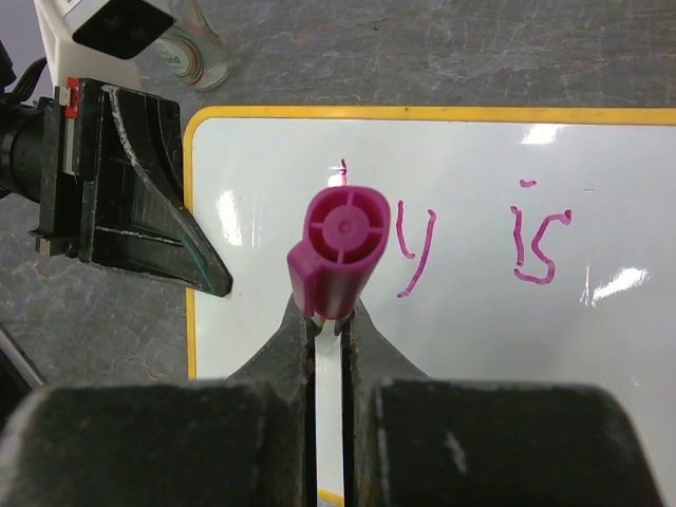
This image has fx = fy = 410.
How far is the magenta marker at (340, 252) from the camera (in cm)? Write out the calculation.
True span ≈ 1.2 cm
Opposite edges: (303, 237), (374, 267)
Span in pixels = sqrt((374 - 303)^2 + (267 - 237)^2) = 77 px
Distance = focal length * true span / span in pixels = 410 * 1.2 / 77 = 6.4 cm
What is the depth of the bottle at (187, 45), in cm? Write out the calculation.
True span ≈ 6.2 cm
Opposite edges: (165, 60), (213, 30)
Span in pixels = sqrt((213 - 165)^2 + (60 - 30)^2) = 57 px
Distance = focal length * true span / span in pixels = 410 * 6.2 / 57 = 44.6 cm
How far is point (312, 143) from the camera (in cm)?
19.8
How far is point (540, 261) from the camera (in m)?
0.166
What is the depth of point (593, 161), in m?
0.153
